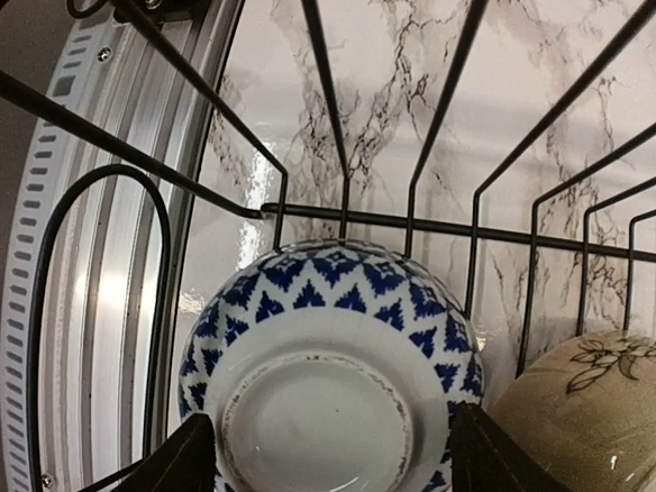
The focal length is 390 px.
is the beige bowl at (604, 420) closer than 18 cm to the camera
A. No B. Yes
=> B
Give the depth of the small blue-and-white patterned bowl at (329, 308) relative to the camera.
A. 10 cm B. 20 cm C. 39 cm
=> A
What's the spatial distance between the beige bowl at (604, 420) and the small blue-and-white patterned bowl at (329, 308)?
A. 15 cm B. 9 cm
=> B
what depth is the spot at pixel (240, 386) at
A. 13 cm B. 9 cm C. 18 cm D. 6 cm
=> B
Can you tell if the spot at pixel (125, 300) is more than 40 cm away from the camera?
A. No B. Yes
=> A
Estimate depth: the spot at pixel (66, 146).
A. 20 cm B. 34 cm C. 59 cm
=> A
I'm wondering how far the spot at pixel (125, 300) is from the spot at pixel (240, 386).
A. 26 cm B. 12 cm
=> B
how far away is the spot at pixel (417, 89) from the camera in this shot
A. 2 cm B. 4 cm C. 18 cm D. 8 cm
=> C
